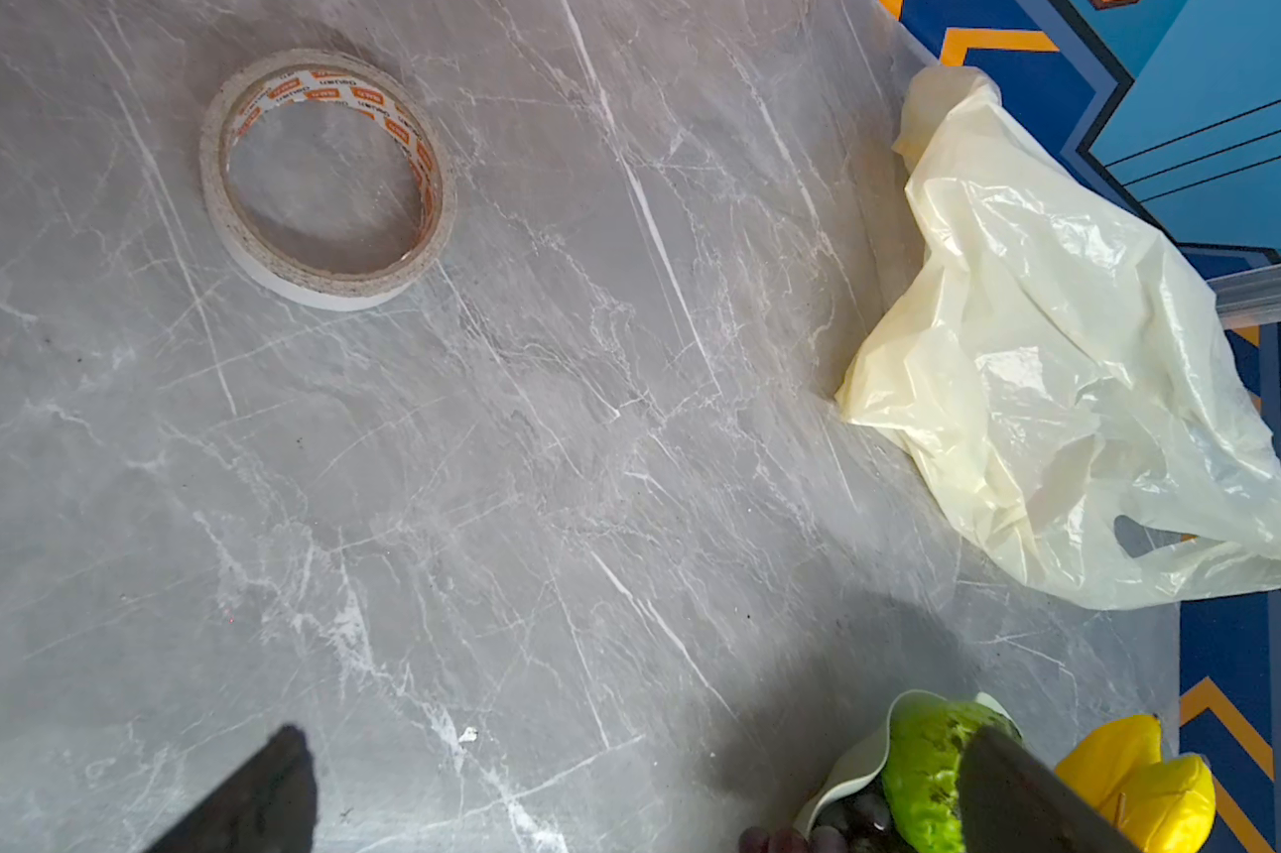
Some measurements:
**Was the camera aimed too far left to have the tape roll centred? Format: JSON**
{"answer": "no"}

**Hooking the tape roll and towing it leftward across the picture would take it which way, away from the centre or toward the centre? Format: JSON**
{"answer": "away from the centre"}

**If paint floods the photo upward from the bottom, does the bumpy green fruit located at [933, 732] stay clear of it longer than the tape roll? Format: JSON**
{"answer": "no"}

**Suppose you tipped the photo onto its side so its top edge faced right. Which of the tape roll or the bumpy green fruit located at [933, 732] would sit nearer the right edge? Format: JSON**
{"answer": "the tape roll"}

